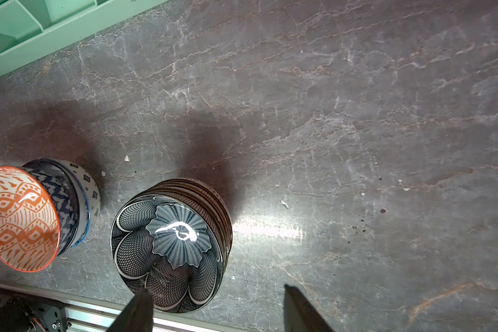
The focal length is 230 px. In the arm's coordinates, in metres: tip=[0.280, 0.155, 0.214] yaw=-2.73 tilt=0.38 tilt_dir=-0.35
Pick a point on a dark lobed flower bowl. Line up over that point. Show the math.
Dark lobed flower bowl: at (170, 250)
Spot straight below the gripper: (262, 178)
Offset right in the picture ≈ -0.095 m
Offset up in the picture ≈ -0.070 m
Picture right, in the arm's axes = (cos(yaw), sin(yaw)) = (cos(-2.73), sin(-2.73)) = (-0.916, -0.400)
Picture up, in the arm's axes = (-sin(yaw), cos(yaw)) = (0.400, -0.916)
Move = offset right × picture right + offset up × picture up = -0.095 × (-0.916, -0.400) + (-0.070) × (0.400, -0.916) = (0.059, 0.102) m
Goal = tip + move = (0.280, 0.155) + (0.059, 0.102) = (0.339, 0.257) m
Distance to move = √(0.059² + 0.102²) = 0.118 m
Lined up already (within 0.02 m)? 0.118 ≥ 0.02, so no
